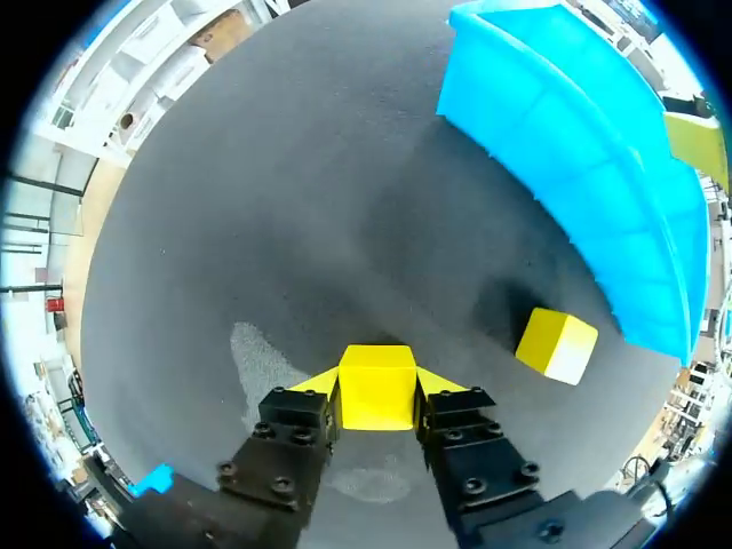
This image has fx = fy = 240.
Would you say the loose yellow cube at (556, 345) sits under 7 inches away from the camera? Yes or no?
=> Yes
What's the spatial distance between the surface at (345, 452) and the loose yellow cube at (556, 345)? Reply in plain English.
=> Approximately 5.1 inches.
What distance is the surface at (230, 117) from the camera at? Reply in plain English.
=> The depth is 4.6 inches.
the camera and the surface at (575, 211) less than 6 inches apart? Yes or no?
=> Yes
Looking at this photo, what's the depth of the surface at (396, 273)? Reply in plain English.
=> The surface at (396, 273) sits about 4.6 inches away.
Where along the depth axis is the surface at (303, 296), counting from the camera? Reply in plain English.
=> Close to 4.6 inches.
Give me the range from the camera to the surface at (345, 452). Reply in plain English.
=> Estimated at 4.6 inches.
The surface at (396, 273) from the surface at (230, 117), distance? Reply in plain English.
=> Looks like 6.2 inches.
